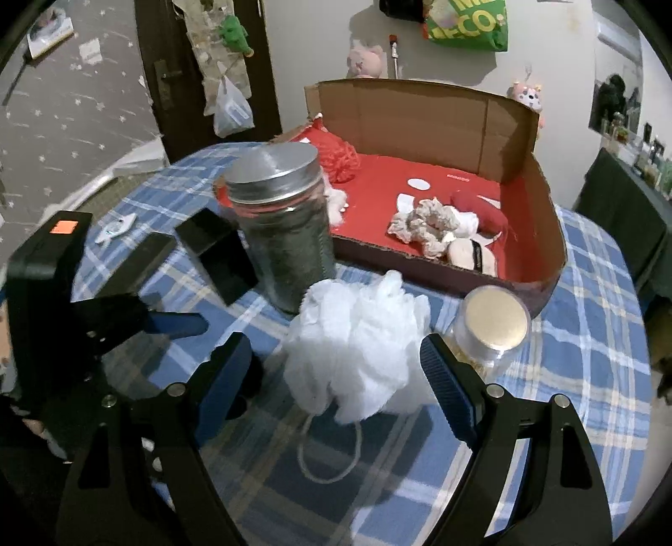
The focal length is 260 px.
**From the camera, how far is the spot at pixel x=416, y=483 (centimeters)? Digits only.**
11.0

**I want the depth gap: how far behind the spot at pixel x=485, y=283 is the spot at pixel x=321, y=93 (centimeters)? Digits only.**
20.8

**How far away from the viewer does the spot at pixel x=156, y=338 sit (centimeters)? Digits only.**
20.1

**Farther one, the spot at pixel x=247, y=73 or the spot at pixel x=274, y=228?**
spot at pixel x=247, y=73

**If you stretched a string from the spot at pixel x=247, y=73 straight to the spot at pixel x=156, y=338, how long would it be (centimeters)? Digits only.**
152.4

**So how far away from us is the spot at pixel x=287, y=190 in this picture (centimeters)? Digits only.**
12.3

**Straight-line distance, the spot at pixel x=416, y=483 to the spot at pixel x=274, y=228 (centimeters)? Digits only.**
17.5

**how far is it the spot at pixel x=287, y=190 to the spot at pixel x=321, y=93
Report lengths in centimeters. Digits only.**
36.7

